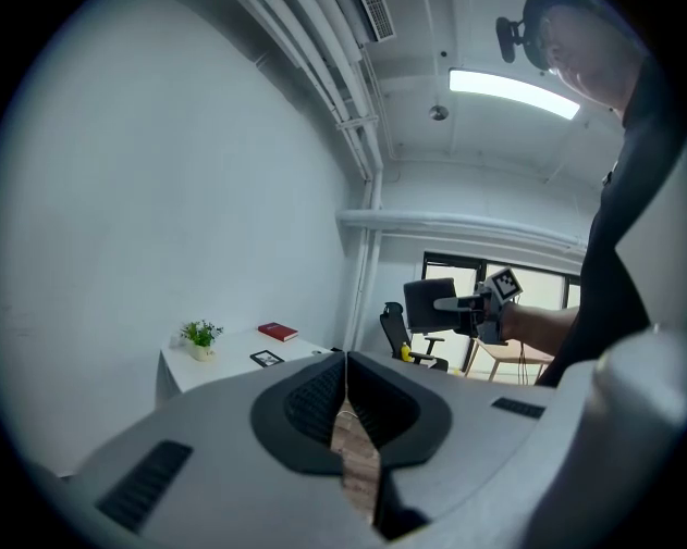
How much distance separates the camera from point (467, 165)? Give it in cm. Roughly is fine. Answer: I'd say 175 centimetres.
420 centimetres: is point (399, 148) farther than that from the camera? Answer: no
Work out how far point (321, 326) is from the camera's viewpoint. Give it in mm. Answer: Approximately 2052 millimetres.
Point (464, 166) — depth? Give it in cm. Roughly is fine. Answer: The camera is 177 centimetres from point (464, 166).
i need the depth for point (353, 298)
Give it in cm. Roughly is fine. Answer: Roughly 221 centimetres from the viewpoint.
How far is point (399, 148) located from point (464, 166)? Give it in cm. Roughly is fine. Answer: Roughly 101 centimetres in a straight line.
